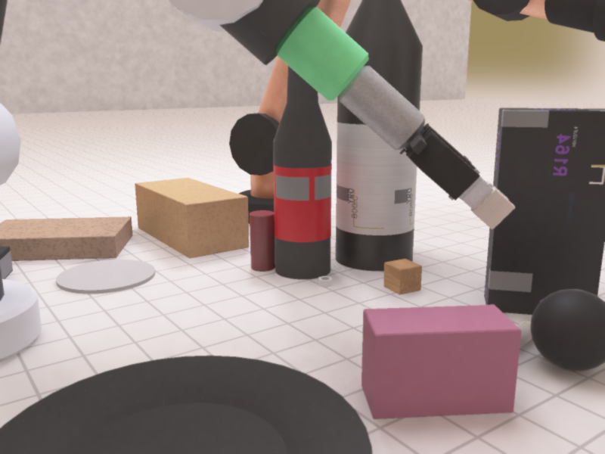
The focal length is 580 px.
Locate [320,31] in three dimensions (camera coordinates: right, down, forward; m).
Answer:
(0.012, -0.136, 0.403)

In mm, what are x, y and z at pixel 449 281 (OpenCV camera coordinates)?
(149, 56, 587)

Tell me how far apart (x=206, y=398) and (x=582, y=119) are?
354mm

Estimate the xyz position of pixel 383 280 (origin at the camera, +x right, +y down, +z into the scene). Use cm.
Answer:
(8.3, 5.5, 59.2)

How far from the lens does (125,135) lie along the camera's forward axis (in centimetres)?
212.8

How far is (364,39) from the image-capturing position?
1.867ft

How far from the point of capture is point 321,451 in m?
0.303

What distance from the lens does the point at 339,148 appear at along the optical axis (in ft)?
2.023

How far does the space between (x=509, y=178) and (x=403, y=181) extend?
0.459 ft

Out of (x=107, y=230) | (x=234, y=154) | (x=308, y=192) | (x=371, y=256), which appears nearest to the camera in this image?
(x=308, y=192)

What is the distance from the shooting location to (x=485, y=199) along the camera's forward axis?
42.8 cm

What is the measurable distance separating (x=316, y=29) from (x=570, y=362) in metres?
0.285

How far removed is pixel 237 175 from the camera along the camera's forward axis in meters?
1.246

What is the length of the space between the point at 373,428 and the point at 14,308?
27.8 cm

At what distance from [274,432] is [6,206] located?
0.781 meters

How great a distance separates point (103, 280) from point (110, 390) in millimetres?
239

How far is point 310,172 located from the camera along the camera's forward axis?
0.569m

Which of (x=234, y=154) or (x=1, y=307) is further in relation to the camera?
(x=234, y=154)

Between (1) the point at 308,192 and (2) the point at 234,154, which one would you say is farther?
(2) the point at 234,154

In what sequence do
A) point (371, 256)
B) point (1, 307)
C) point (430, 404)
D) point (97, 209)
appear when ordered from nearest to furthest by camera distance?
point (430, 404), point (1, 307), point (371, 256), point (97, 209)

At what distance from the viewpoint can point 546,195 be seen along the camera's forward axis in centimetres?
47.7

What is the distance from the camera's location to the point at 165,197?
699 millimetres
